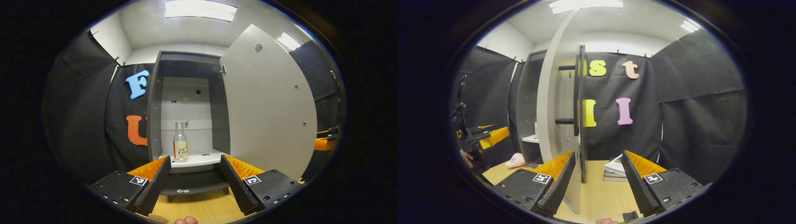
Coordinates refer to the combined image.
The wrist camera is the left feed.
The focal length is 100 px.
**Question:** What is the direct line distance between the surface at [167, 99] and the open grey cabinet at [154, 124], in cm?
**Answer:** 27.9

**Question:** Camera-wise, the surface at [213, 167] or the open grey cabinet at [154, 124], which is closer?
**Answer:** open grey cabinet at [154, 124]

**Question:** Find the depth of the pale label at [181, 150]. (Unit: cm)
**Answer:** 36.9

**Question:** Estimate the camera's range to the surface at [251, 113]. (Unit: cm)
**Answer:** 30.4

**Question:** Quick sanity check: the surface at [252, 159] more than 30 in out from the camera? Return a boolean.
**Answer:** False

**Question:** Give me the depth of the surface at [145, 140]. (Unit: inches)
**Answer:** 27.9

